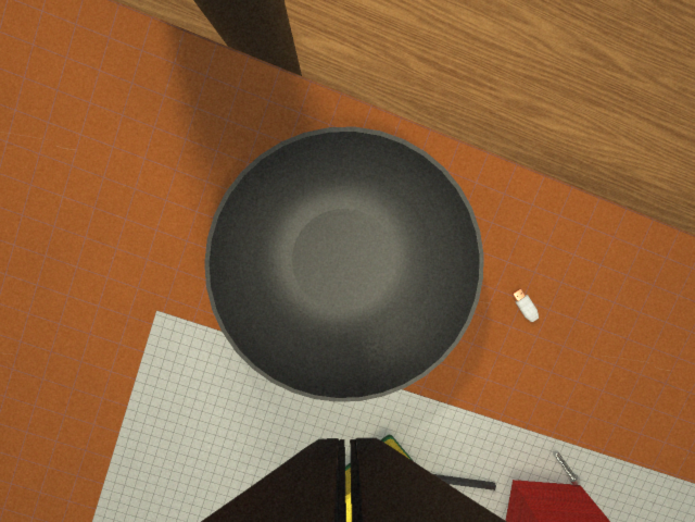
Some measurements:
the driver bit near (468, 482) depth from viewpoint (meters):
0.41
the plug near (526, 305) depth from viewpoint (meters):
0.39
the bolt near (567, 469) depth from viewpoint (meters):
0.41
